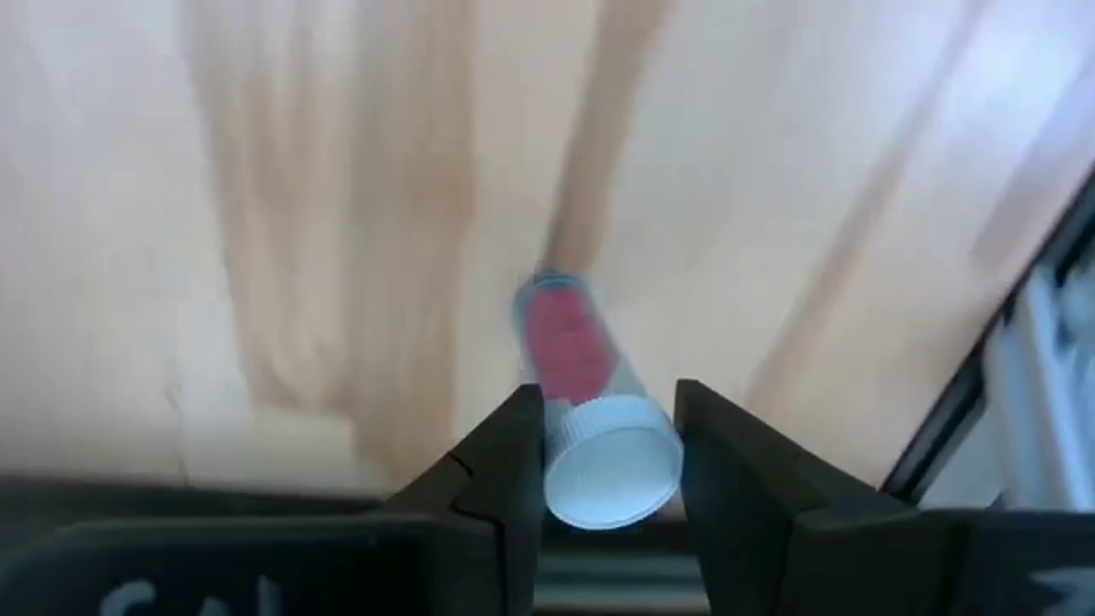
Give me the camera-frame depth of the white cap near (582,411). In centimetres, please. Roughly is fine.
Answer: 9 centimetres
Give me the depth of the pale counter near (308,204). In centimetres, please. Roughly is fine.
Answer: 13 centimetres
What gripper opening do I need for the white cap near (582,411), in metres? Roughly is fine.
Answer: 0.02 metres
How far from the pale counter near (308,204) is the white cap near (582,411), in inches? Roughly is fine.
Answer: 3 inches
